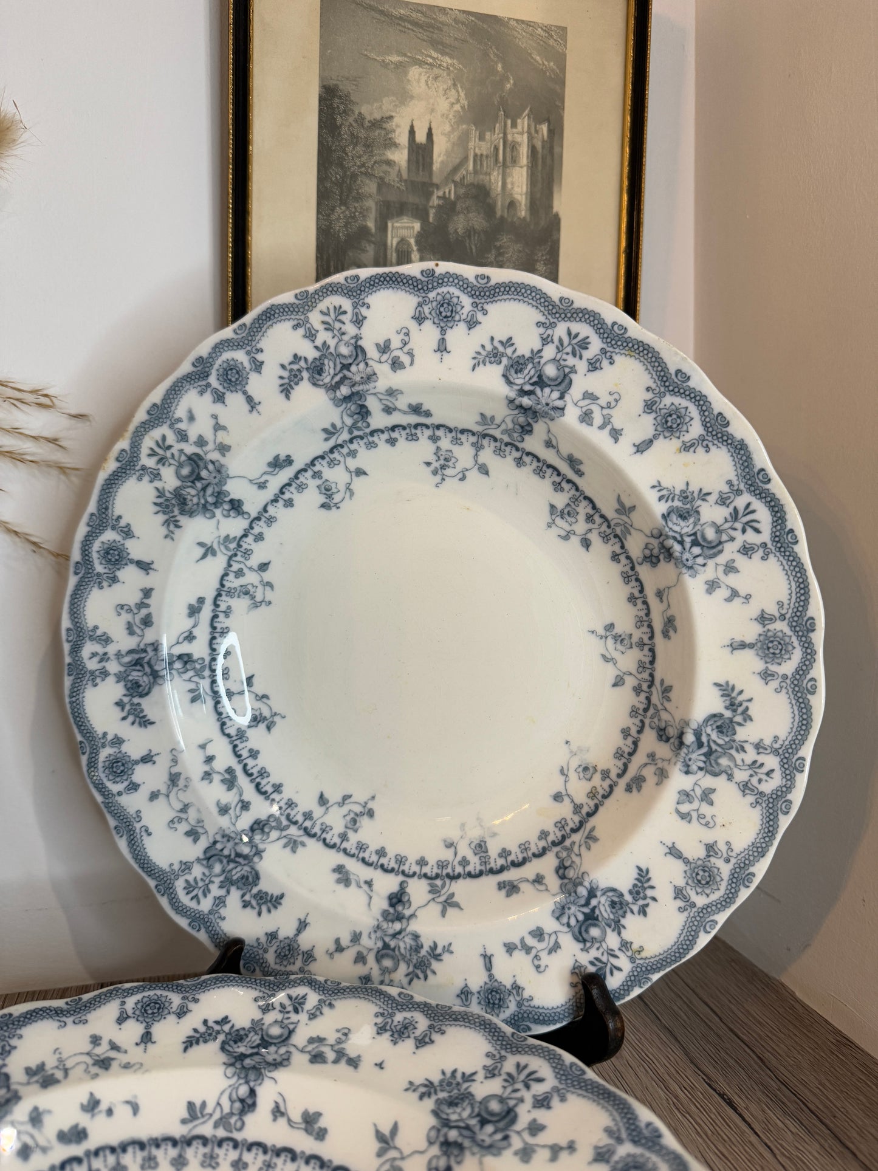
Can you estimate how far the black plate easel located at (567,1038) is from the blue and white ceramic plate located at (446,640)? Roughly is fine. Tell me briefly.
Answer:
roughly 14 cm
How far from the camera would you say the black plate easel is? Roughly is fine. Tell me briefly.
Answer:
The depth is 34 cm.
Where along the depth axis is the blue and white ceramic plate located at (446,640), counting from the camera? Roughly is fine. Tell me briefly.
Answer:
The camera is 38 cm from the blue and white ceramic plate located at (446,640).
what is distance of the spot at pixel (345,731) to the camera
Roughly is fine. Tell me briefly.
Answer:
I'd estimate 38 cm.
